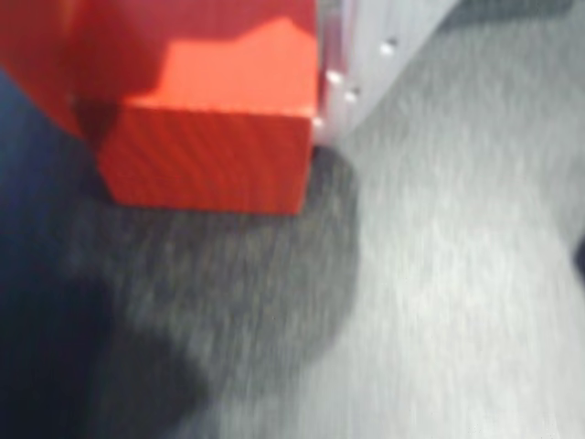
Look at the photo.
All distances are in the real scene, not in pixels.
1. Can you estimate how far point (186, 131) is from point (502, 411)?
6.1 cm
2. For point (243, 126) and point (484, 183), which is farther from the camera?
point (484, 183)
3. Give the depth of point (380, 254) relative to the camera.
9.8 cm
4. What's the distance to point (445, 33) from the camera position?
11.9 cm
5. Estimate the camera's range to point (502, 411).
8.8 cm
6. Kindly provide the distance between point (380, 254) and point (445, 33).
5.1 cm
